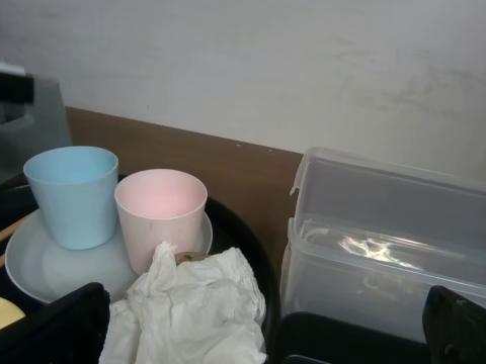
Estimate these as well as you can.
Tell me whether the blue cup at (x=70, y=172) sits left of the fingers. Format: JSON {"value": true}
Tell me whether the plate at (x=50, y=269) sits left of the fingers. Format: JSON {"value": true}
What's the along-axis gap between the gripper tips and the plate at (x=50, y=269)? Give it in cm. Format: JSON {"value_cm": 16.8}
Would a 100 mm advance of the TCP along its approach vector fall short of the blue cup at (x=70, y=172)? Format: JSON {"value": true}
